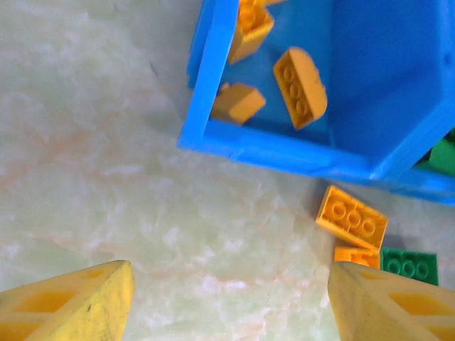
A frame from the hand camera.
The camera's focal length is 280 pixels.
If the robot picked up the small square orange-yellow lego @ (343, 216), it would carry it to the green brick @ (416, 266) by moving it to the right in the frame.
In image terms, the vertical direction the blue tray @ (382, 56) must move to reach the green brick @ (416, 266) is down.
Sideways direction for the blue tray @ (382, 56) to reach alignment with the gripper, in image terms: left.
The vertical direction in the picture that takes the blue tray @ (382, 56) to the small square orange-yellow lego @ (343, 216) is down.
